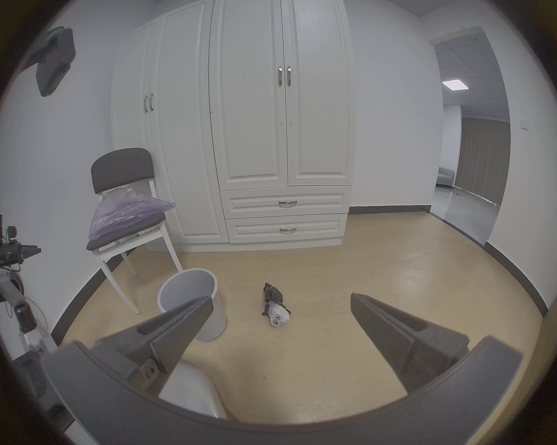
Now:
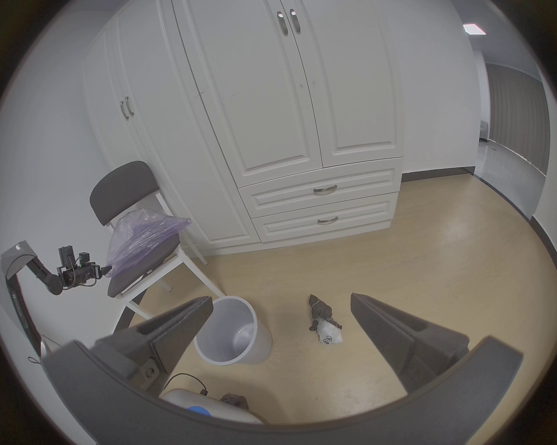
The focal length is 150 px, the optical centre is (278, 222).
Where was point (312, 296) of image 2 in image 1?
[266, 284]
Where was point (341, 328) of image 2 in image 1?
[290, 313]
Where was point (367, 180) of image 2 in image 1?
[321, 201]
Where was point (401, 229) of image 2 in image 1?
[351, 246]
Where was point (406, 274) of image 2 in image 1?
[351, 279]
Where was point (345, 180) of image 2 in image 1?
[303, 198]
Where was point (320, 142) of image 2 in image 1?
[288, 166]
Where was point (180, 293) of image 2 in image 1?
[146, 278]
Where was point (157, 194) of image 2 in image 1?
[151, 181]
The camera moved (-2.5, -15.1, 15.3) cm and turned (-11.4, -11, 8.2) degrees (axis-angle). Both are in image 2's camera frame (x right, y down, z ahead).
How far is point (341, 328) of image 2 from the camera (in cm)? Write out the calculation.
Match in image 1: (290, 313)
Lens distortion: too large to triangulate
Depth by eye ≈ 47.7 cm
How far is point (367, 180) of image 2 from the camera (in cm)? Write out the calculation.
Match in image 1: (321, 201)
Lens distortion: too large to triangulate
Depth by eye ≈ 62.9 cm
